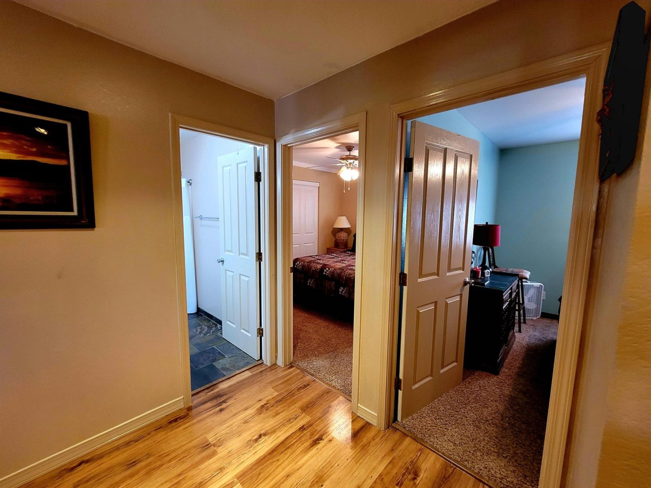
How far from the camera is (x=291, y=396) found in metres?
2.17

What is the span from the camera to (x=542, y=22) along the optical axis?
1138 millimetres

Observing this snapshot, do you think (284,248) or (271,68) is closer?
(271,68)

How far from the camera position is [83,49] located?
1.48 meters

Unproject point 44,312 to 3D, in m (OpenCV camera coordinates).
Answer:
(-1.48, 0.36, 1.46)

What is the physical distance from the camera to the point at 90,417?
1.64 m

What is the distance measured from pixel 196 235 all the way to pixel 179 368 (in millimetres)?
2173

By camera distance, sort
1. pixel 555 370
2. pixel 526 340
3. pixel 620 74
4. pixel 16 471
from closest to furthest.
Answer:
1. pixel 620 74
2. pixel 555 370
3. pixel 16 471
4. pixel 526 340

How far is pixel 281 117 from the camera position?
7.59ft

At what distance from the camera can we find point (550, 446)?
120cm

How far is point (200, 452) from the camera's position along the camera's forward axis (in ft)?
5.44

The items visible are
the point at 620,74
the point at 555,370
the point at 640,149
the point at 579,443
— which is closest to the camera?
the point at 640,149

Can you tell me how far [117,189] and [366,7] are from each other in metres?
1.66

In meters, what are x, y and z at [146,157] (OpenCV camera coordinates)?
(-1.12, -0.54, 1.72)

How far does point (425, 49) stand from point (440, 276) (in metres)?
1.40

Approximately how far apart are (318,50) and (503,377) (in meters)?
2.97

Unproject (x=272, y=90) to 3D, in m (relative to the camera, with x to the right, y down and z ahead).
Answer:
(-0.42, -1.21, 2.17)

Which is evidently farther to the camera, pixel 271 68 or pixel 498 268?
pixel 498 268

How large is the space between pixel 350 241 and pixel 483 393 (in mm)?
4404

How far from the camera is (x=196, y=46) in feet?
5.29

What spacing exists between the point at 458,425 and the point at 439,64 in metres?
2.24

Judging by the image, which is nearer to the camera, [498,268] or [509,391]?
[509,391]

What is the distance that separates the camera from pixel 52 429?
1525 mm
